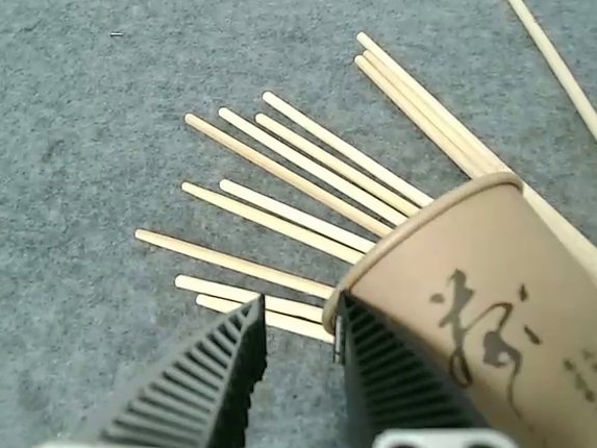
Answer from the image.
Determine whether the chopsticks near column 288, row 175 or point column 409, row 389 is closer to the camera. Point column 409, row 389
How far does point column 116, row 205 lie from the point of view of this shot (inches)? About 9.2 in
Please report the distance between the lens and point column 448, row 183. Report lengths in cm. About 20.8 cm
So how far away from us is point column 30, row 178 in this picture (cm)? About 25.3 cm
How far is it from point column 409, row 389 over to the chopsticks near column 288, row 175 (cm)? About 15.0 cm
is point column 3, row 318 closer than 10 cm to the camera No
